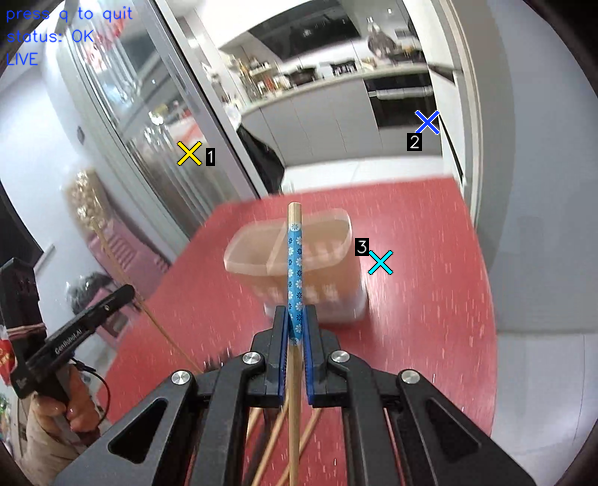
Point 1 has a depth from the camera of 81.4 cm.
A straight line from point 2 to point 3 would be 169.4 cm long.
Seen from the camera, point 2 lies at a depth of 134.1 cm.
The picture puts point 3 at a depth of 35.5 cm.
